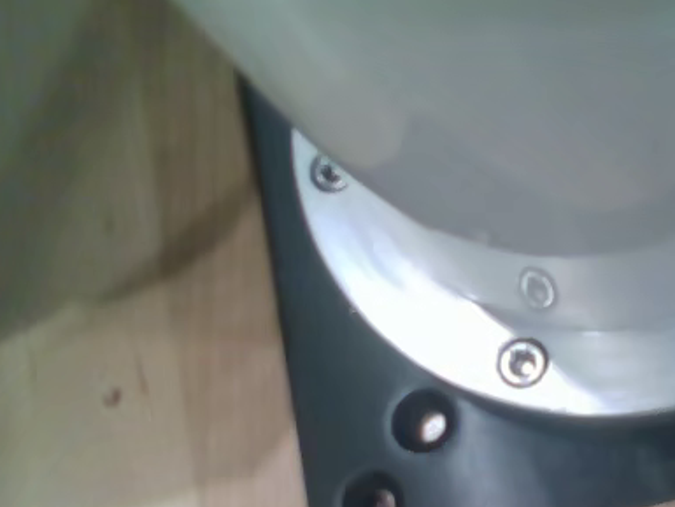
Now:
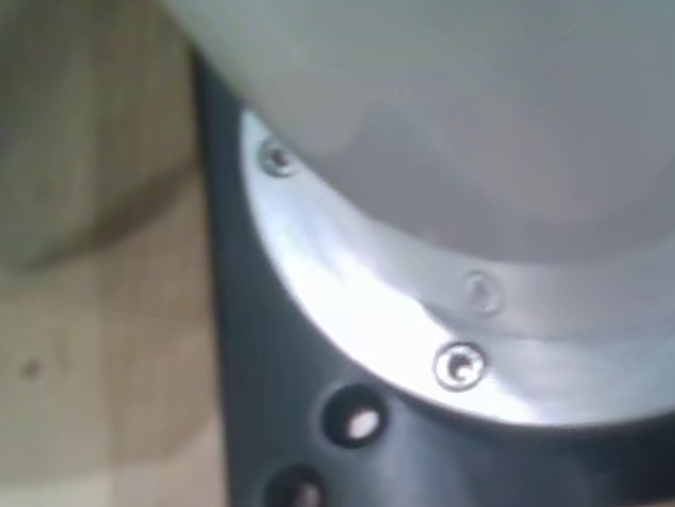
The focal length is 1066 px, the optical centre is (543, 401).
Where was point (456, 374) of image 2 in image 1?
[520, 371]
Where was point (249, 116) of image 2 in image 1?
[297, 134]
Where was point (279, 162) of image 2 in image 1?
[330, 177]
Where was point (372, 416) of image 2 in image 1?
[442, 419]
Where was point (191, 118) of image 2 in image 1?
[245, 141]
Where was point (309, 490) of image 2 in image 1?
[387, 496]
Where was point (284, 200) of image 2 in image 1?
[338, 214]
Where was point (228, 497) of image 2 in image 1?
out of view
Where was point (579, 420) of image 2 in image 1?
[646, 407]
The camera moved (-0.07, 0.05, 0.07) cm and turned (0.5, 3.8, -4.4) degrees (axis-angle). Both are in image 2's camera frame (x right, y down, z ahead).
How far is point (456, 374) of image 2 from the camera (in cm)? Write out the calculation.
In image 1: (520, 371)
Lens distortion: small
Without the rotation = (520, 371) rotated by (-0.5, -3.8, 4.4) degrees = (451, 376)
Parallax in x = 451 - 456 = -5 px, too small to triangulate
Estimated depth ≈ 18.1 cm
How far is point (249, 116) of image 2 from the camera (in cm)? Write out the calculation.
In image 1: (297, 134)
Lens distortion: small
Without the rotation = (297, 134) rotated by (-0.5, -3.8, 4.4) degrees = (243, 118)
Parallax in x = 243 - 249 = -6 px, too small to triangulate
Estimated depth ≈ 19.8 cm
